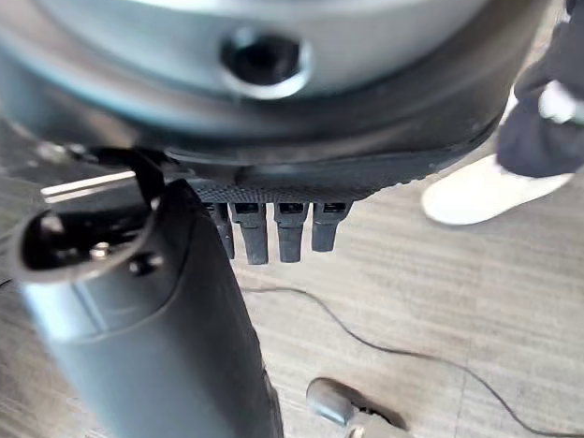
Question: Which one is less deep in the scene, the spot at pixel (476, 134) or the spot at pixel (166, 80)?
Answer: In the depth comparison of the spot at pixel (476, 134) and the spot at pixel (166, 80), the closer one is the spot at pixel (166, 80).

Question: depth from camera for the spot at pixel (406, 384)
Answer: The camera sees the spot at pixel (406, 384) at a depth of 20.8 inches.

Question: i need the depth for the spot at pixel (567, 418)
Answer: Judging by eye, the spot at pixel (567, 418) is 19.1 inches from the camera.

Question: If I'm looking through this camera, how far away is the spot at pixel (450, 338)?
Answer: Relative to the camera, the spot at pixel (450, 338) sits at a depth of 21.3 inches.

